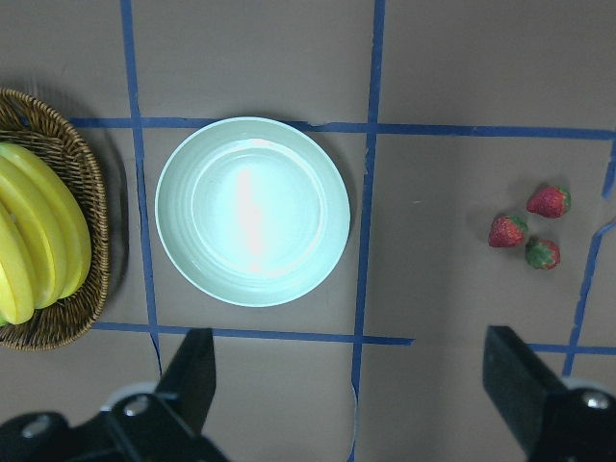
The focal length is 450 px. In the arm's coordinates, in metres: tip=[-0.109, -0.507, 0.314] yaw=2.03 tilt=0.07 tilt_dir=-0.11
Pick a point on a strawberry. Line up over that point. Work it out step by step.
Strawberry: pixel (551, 202)
Where the gripper would land: (345, 189)
Gap right in the picture: about 0.195 m
Gap up in the picture: about -0.014 m
Picture right, in the arm's axes = (cos(yaw), sin(yaw)) = (cos(2.03), sin(2.03)) = (-0.443, 0.896)
Picture up, in the arm's axes = (-sin(yaw), cos(yaw)) = (-0.896, -0.443)
Move = gap right * picture right + gap up * picture up = 0.195 * (-0.443, 0.896) + (-0.014) * (-0.896, -0.443) = (-0.074, 0.181) m
Goal = tip + move = (-0.109, -0.507) + (-0.074, 0.181) = (-0.183, -0.326) m
Length of the move = sqrt((-0.074)^2 + 0.181^2) = 0.196 m
Lined up before moving (within 0.02 m)? 0.196 >= 0.02, so no
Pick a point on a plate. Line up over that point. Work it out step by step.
Plate: pixel (253, 214)
Where the gripper would land: (345, 189)
Gap right in the picture: about -0.096 m
Gap up in the picture: about -0.027 m
Picture right, in the arm's axes = (cos(yaw), sin(yaw)) = (cos(2.03), sin(2.03)) = (-0.443, 0.896)
Picture up, in the arm's axes = (-sin(yaw), cos(yaw)) = (-0.896, -0.443)
Move = gap right * picture right + gap up * picture up = -0.096 * (-0.443, 0.896) + (-0.027) * (-0.896, -0.443) = (0.067, -0.074) m
Goal = tip + move = (-0.109, -0.507) + (0.067, -0.074) = (-0.042, -0.581) m
Length of the move = sqrt(0.067^2 + (-0.074)^2) = 0.100 m
Lined up before moving (within 0.02 m)? 0.100 >= 0.02, so no
